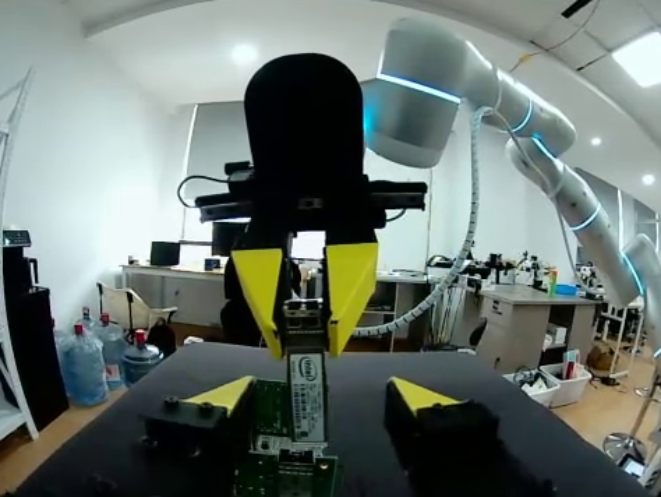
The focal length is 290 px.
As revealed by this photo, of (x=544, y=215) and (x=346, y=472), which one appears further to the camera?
(x=544, y=215)

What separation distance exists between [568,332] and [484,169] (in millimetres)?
2066

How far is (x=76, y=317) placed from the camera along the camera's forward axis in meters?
1.611

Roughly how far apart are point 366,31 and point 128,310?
2584mm

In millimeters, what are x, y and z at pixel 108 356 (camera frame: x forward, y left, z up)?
(1359, 1399, -653)

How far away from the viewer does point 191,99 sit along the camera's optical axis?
9.214ft

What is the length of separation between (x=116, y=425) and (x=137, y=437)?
0.043m

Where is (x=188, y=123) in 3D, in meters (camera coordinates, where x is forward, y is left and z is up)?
(2.981, 1.658, 1.519)

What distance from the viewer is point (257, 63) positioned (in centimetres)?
220.8

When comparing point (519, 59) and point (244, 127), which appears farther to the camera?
point (244, 127)

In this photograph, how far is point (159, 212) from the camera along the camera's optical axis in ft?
9.766

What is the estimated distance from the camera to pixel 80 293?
169.0 centimetres

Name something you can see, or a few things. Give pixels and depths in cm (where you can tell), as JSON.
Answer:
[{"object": "green circuit board", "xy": [265, 448]}, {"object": "optical module", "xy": [304, 397], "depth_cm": 9.6}]

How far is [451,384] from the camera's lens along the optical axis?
1.546 feet

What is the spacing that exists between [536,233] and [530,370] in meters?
2.072

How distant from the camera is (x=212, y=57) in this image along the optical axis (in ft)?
6.652

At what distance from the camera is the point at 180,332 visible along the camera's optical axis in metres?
2.703

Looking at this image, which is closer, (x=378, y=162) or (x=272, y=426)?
(x=272, y=426)
